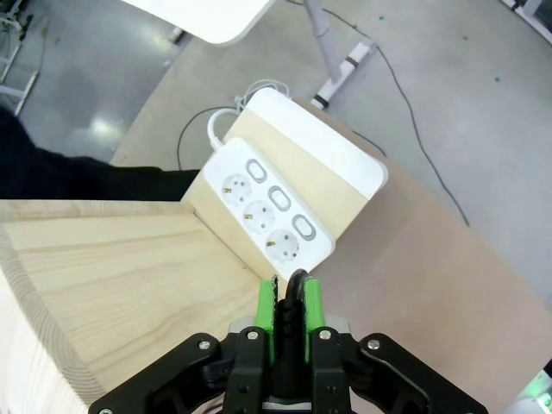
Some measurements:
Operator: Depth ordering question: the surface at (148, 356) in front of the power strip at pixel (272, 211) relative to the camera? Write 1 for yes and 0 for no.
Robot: 1
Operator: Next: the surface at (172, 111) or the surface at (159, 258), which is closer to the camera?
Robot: surface at (159, 258)
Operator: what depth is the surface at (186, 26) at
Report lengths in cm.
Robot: 49.3
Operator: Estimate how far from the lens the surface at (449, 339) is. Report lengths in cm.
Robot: 36.9
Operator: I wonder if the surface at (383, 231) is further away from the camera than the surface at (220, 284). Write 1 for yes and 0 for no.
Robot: 1
